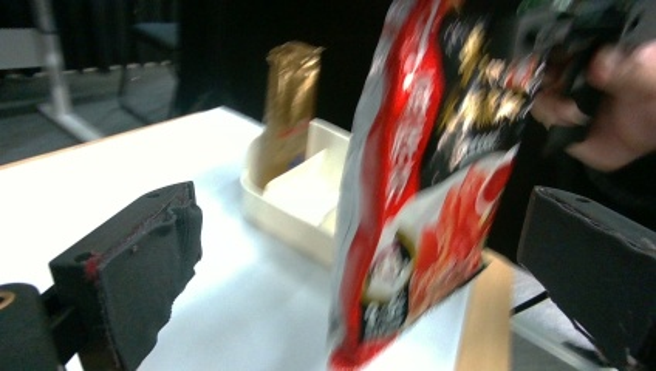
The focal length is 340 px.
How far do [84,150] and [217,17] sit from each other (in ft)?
3.200

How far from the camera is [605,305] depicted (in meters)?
0.066

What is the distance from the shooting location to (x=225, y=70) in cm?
127.4

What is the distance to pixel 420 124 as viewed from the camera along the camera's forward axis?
158mm

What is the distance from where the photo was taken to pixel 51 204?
1.120 feet

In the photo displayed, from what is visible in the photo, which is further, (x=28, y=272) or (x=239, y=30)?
(x=239, y=30)

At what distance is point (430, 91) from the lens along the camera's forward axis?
155mm

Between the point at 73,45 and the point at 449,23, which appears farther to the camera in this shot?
the point at 73,45

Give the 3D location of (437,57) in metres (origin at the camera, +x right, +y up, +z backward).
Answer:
(0.049, 0.057, -0.150)

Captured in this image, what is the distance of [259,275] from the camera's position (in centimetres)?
33.5

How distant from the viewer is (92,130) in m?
1.522

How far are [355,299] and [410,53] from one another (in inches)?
4.83

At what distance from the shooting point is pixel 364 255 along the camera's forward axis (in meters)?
0.172

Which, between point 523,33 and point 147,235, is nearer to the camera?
point 147,235

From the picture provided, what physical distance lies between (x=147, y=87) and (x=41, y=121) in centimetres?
67.7

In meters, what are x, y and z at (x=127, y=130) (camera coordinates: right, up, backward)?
(-0.985, 0.271, -1.640)

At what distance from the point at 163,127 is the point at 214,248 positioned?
270 millimetres

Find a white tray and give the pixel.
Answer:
(290, 204)
